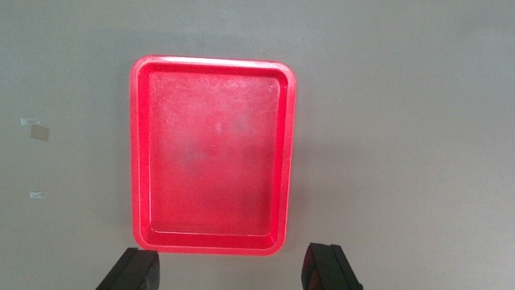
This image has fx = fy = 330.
Question: In the approach direction, what's the distance between the fingertips and the red tray located at (213, 118)?
Options: 16.2 inches | 161.8 inches | 34.8 inches | 75.1 inches
Answer: 16.2 inches

Question: Figure out whether the red tray located at (213, 118) lies left or right of the hand.
Options: right | left
Answer: left

Question: Give the vertical distance between the gripper's pointing direction and the red tray located at (213, 118) in the hand-mounted camera view.
Options: 2.5 inches down | 2.5 inches up
Answer: 2.5 inches up

